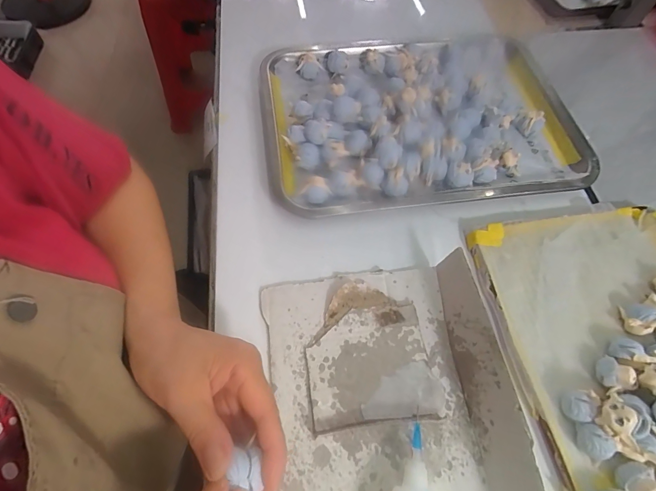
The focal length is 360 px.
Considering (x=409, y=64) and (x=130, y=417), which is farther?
(x=409, y=64)

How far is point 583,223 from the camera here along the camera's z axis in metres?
0.38

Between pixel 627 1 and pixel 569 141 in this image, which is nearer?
pixel 569 141

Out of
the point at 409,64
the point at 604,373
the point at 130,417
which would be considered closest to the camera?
the point at 130,417

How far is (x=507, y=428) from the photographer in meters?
0.25

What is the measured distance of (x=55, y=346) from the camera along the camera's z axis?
0.621ft

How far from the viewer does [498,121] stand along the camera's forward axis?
41.7 centimetres

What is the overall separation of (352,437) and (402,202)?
21.9 cm

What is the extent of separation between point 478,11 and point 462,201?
0.42 meters

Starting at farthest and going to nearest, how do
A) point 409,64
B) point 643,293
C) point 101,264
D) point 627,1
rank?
point 627,1 > point 409,64 > point 643,293 > point 101,264

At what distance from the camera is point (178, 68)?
4.346 ft

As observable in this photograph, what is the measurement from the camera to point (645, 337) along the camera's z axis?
32.5 centimetres

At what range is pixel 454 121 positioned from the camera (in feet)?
1.36

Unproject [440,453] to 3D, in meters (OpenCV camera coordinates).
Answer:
(0.085, 0.158, 0.273)

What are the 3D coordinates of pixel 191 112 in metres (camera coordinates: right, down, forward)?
(-0.538, -0.523, 1.403)

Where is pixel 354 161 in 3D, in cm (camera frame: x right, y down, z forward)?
(2.7, -8.7, 37.7)

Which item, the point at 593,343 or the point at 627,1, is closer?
the point at 593,343

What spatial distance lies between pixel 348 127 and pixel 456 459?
1.082ft

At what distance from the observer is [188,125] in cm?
143.5

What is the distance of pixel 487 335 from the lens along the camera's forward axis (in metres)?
0.28

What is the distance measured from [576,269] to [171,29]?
1391 mm

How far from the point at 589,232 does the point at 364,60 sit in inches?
12.97

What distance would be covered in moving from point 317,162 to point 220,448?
280 millimetres
